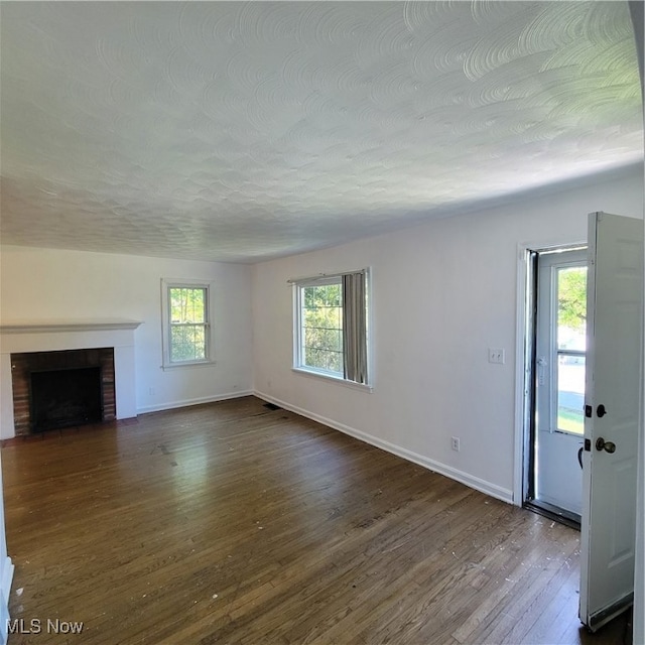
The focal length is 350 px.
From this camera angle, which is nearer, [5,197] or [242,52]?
[242,52]

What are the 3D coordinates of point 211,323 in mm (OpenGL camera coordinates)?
(-1910, -9, -5965)

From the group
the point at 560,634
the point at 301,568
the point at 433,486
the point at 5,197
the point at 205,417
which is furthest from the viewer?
the point at 205,417

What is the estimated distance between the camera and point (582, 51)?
1.09m

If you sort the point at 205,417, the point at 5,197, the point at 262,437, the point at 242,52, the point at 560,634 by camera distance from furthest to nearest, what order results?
the point at 205,417 → the point at 262,437 → the point at 5,197 → the point at 560,634 → the point at 242,52

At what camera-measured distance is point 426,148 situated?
1.76m

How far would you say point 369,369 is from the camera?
4020 mm

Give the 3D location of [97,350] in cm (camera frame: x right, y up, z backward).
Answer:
(-314, -39, -485)

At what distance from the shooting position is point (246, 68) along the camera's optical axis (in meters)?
1.15

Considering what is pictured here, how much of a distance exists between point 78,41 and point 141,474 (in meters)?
3.40

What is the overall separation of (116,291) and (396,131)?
192 inches

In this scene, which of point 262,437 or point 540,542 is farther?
point 262,437

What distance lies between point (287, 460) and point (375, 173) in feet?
9.44

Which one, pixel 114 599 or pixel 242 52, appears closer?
pixel 242 52

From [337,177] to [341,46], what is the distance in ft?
3.61

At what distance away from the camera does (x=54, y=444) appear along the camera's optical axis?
13.3ft

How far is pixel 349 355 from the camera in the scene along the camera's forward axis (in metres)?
4.28

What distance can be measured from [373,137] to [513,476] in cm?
272

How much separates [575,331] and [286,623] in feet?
8.84

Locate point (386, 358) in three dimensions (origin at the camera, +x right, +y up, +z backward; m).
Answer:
(0.71, -0.40, -3.84)

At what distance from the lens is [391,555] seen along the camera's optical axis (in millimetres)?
2195

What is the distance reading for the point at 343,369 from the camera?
4.55m

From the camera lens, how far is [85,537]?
94.2 inches
